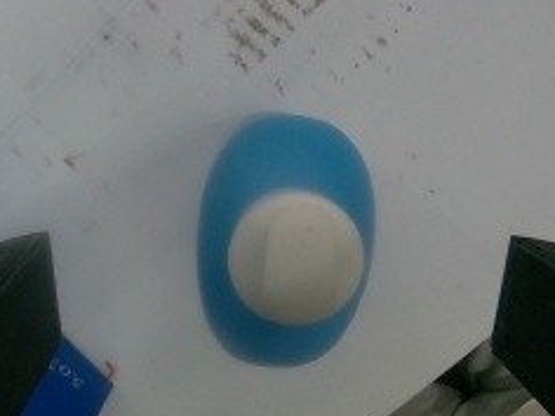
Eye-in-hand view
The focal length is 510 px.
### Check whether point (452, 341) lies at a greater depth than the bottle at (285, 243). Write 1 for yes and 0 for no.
1

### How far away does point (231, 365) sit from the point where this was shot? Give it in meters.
Around 0.326 m.

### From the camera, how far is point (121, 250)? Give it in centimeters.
Roughly 30.8 cm.

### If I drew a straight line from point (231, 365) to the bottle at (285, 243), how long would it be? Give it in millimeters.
I'd say 232 mm.

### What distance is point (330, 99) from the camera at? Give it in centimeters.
I'd say 30.4 cm.

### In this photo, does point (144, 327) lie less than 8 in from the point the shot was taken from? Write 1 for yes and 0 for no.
0

